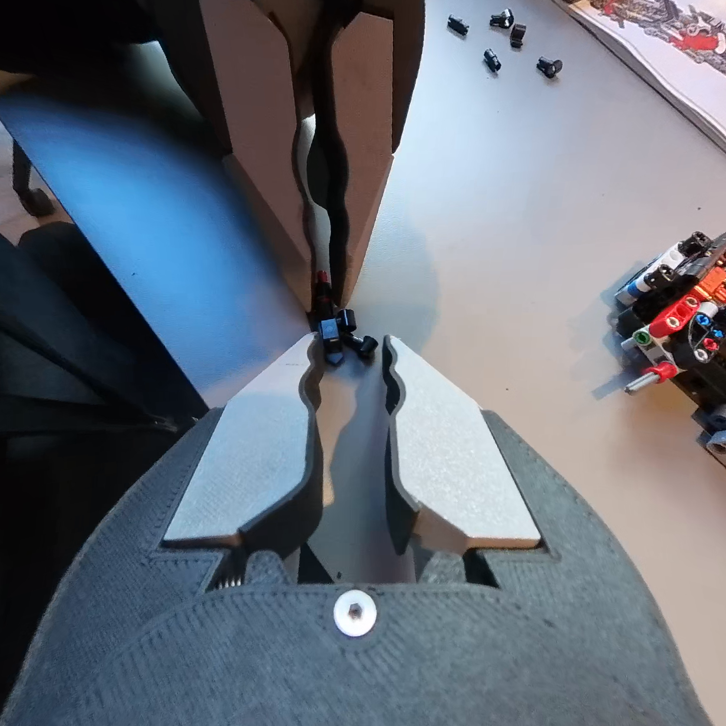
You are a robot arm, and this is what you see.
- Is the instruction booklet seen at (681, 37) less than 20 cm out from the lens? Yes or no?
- no
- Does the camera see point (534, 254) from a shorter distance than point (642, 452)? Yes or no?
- no
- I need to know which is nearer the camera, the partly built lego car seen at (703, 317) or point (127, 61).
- the partly built lego car seen at (703, 317)
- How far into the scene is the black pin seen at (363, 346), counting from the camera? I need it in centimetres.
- 15.2 cm
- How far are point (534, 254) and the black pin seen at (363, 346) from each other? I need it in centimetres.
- 11.2 cm
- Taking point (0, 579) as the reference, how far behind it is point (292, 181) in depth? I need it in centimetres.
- 4.2 cm
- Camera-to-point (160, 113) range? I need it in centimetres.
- 19.6 cm
